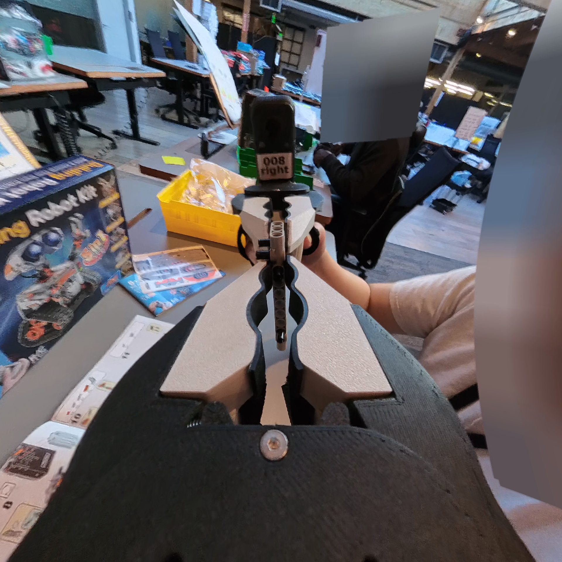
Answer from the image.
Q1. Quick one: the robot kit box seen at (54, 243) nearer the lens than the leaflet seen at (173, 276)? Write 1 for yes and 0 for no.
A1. 1

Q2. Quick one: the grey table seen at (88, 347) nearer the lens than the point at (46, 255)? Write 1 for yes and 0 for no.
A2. 0

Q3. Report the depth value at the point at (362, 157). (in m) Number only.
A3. 1.063

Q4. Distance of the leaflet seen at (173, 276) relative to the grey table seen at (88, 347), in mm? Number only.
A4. 201

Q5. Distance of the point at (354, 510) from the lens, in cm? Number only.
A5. 4.2

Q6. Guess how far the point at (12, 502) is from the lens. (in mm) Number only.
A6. 244

